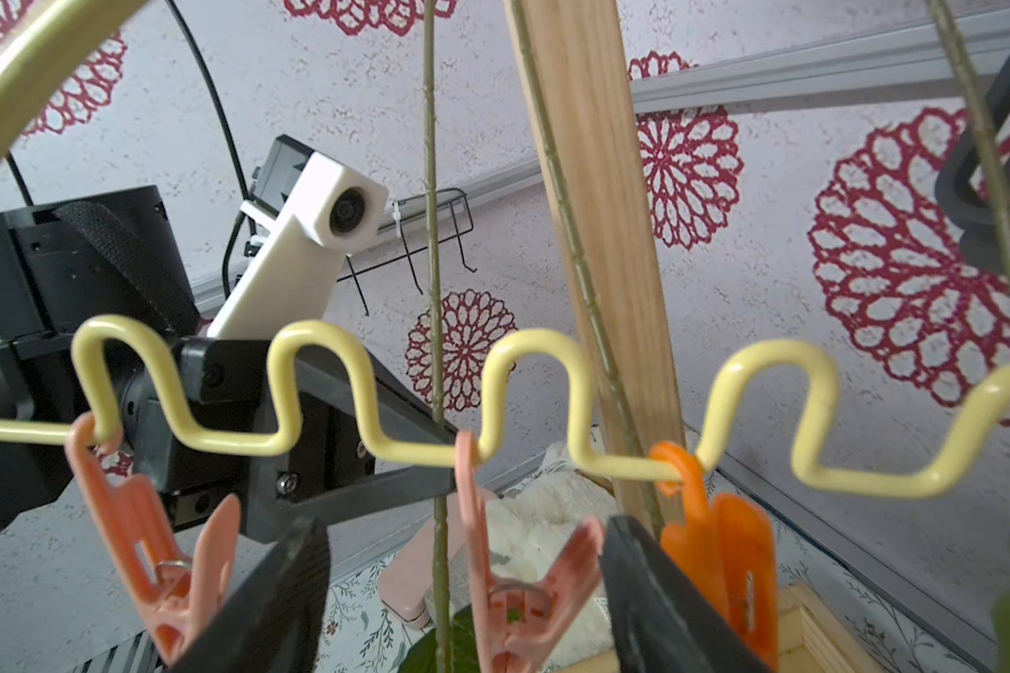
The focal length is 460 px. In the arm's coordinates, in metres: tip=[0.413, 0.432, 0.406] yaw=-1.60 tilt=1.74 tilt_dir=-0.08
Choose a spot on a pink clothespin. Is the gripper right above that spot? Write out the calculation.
Pink clothespin: pixel (513, 599)
Spot straight below the gripper: (468, 544)
Error right in the picture ≈ 0.003 m
Error up in the picture ≈ 0.014 m (measured in the arm's xy plane; from this camera angle, the point appears below the landing spot)
Picture right, in the arm's axes = (cos(yaw), sin(yaw)) = (cos(-1.60), sin(-1.60)) = (-0.029, -1.000)
Picture up, in the arm's axes = (-sin(yaw), cos(yaw)) = (1.000, -0.029)
Move = error right * picture right + error up * picture up = 0.003 * (-0.029, -1.000) + 0.014 * (1.000, -0.029) = (0.014, -0.003) m
New position = tip + move = (0.413, 0.432) + (0.014, -0.003) = (0.427, 0.429) m
Distance to move = sqrt(0.014^2 + (-0.003)^2) = 0.014 m
Lined up (within 0.02 m)? 0.014 < 0.02, so yes
